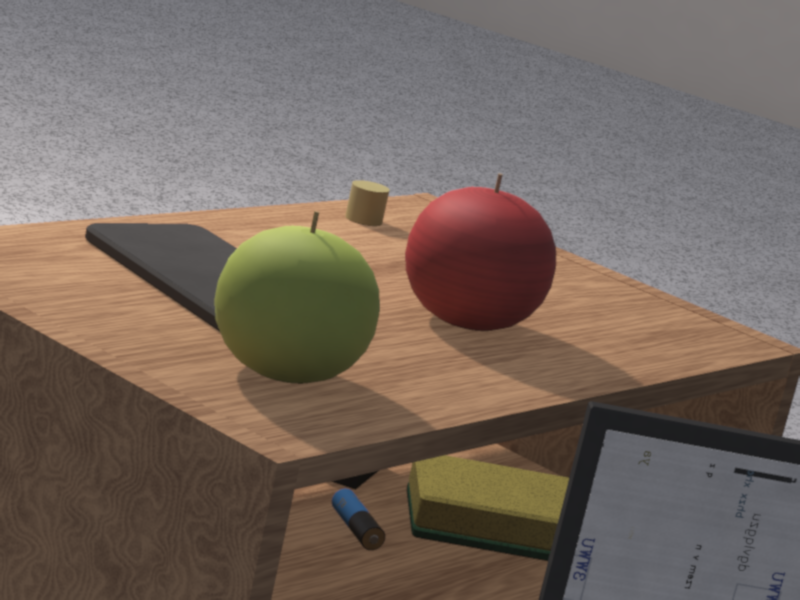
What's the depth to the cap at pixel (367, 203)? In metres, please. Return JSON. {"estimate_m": 1.250}
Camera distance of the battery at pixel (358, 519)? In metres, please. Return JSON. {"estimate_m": 1.130}
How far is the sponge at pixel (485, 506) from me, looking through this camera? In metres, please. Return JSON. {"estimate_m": 1.151}
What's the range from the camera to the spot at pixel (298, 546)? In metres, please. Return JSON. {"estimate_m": 1.109}
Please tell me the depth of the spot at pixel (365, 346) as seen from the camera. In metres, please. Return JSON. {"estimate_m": 0.945}
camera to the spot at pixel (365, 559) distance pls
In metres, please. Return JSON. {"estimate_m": 1.112}
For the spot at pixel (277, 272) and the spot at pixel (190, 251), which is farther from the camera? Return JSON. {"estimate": "spot at pixel (190, 251)"}
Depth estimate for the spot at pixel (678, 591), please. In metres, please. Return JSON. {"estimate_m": 0.908}
